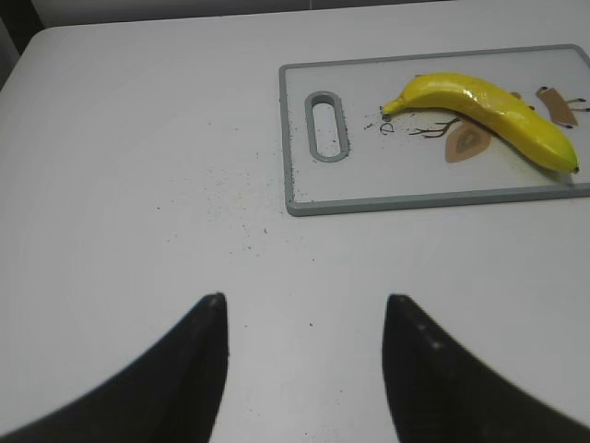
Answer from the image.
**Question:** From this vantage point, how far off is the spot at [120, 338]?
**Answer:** About 355 mm

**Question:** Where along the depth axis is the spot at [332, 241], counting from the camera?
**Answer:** About 399 mm

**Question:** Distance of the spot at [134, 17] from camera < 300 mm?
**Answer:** No

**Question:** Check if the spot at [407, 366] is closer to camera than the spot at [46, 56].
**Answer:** Yes

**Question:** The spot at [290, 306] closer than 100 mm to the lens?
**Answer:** No

